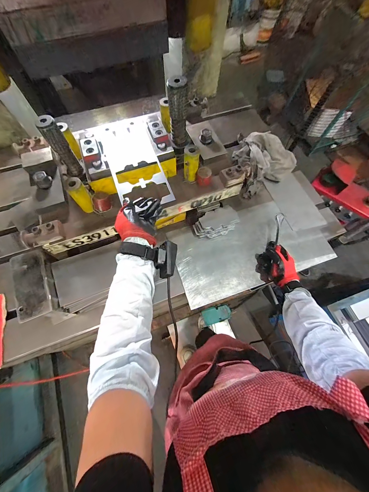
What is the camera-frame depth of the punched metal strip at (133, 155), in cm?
49.6
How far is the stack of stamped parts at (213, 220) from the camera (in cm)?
63.9
